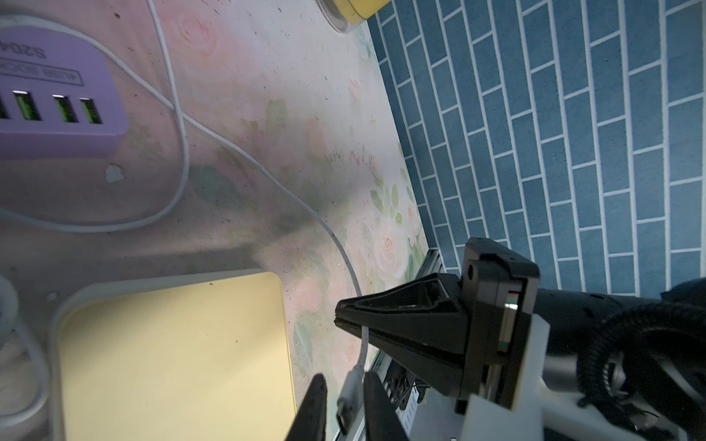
* **claw tip to the purple USB socket at column 57, row 106 distance (m):** 0.183
